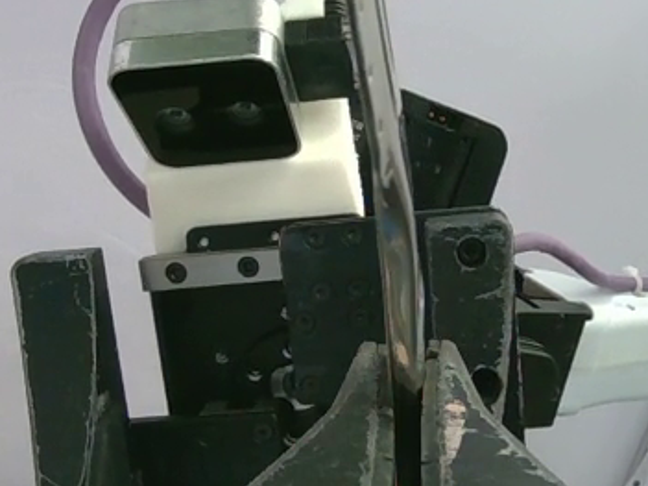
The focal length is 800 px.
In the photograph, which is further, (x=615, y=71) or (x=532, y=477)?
(x=615, y=71)

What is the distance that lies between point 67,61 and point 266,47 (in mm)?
503

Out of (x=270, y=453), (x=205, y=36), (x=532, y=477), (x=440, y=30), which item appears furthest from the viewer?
(x=440, y=30)

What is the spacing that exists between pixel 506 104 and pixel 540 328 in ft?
1.316

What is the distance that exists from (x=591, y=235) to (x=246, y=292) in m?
0.576

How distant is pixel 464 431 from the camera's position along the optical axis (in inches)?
3.81

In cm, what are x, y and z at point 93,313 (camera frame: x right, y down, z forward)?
(-5.6, 1.8, 20.7)

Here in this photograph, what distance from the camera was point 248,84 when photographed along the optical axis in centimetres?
20.2

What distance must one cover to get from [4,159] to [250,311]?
50.3 centimetres

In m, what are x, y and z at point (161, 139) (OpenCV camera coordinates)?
(-0.043, -0.028, 0.222)

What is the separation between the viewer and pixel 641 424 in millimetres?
788

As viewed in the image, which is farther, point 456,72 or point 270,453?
point 456,72

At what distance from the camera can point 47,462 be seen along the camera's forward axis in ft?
0.642

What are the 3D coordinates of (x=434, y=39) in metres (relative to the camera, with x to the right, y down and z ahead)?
(0.095, -0.171, 0.670)

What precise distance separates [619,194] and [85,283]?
2.030ft

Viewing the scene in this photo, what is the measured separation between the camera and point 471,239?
192 mm

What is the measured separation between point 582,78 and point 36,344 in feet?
1.960

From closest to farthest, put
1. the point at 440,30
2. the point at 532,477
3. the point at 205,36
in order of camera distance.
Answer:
1. the point at 532,477
2. the point at 205,36
3. the point at 440,30

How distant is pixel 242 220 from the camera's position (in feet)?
0.757

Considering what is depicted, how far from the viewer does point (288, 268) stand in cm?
20.9

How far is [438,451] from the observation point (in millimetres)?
91

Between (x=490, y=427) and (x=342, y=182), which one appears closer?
(x=490, y=427)

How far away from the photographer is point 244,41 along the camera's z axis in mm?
196
